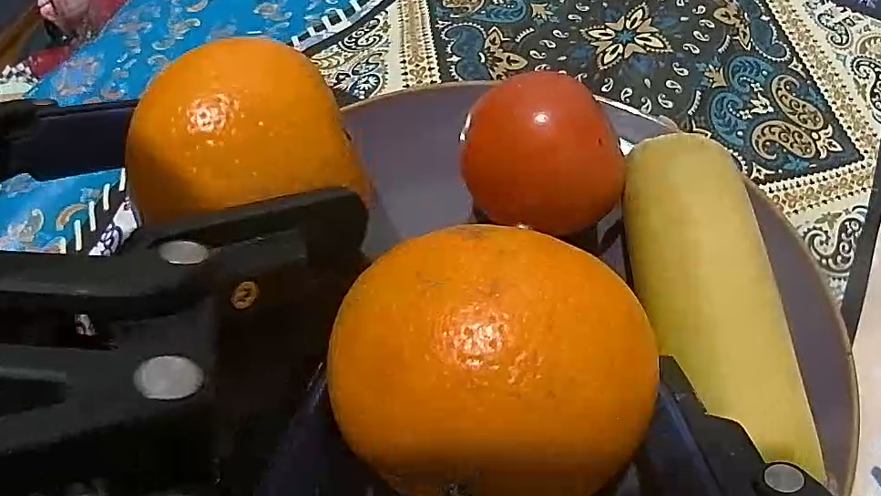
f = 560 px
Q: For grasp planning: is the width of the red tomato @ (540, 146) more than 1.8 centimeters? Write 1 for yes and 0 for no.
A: 1
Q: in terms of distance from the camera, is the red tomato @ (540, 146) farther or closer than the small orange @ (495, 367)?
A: farther
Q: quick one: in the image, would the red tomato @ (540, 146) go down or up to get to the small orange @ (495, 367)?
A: down
